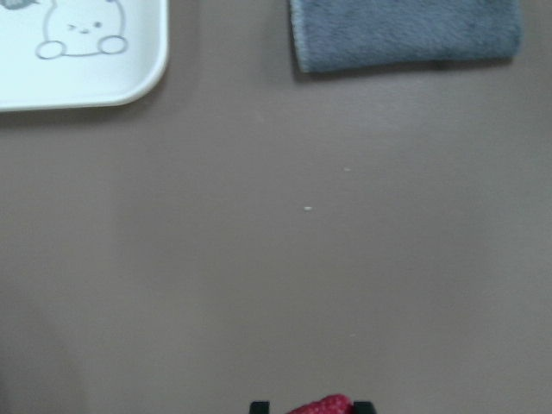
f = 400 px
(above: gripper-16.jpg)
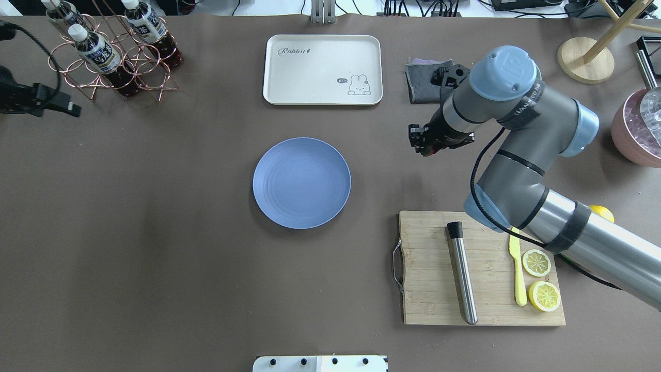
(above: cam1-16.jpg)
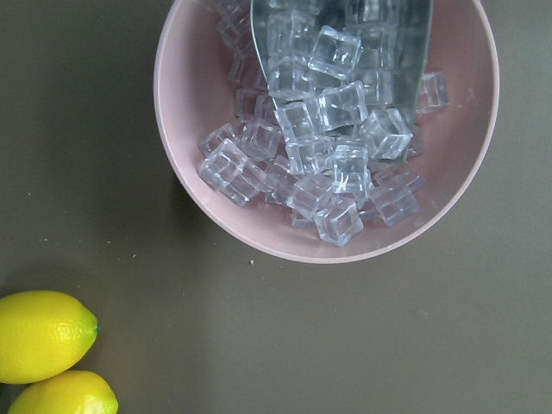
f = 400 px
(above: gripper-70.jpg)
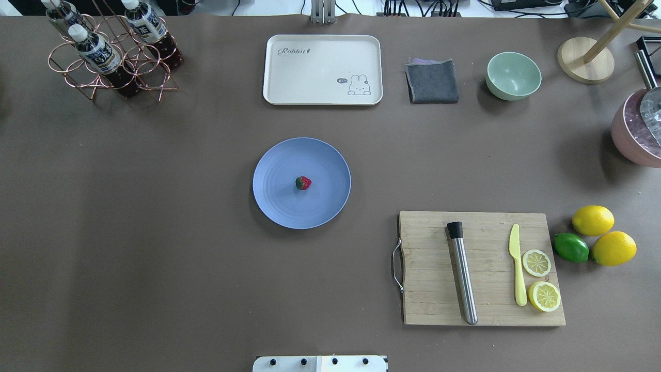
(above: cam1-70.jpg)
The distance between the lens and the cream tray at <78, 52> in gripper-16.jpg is 9.9 in.
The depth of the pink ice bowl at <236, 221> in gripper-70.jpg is 10.2 in.
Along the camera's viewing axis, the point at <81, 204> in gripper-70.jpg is 13.0 in out.
